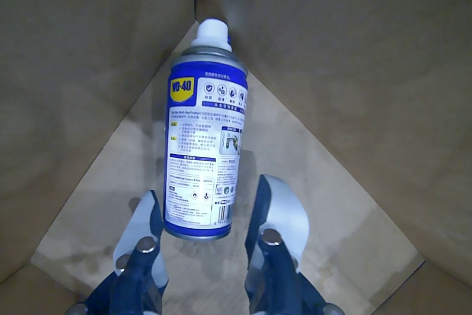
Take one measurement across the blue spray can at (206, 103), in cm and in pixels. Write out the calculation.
True span ≈ 12.7 cm
Edges: (198, 240), (211, 19)
Span in pixels = √((211 - 198)² + (240 - 19)²) = 221 px
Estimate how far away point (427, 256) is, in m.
0.200
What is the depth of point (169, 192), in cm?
12.5
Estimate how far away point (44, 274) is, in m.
0.177
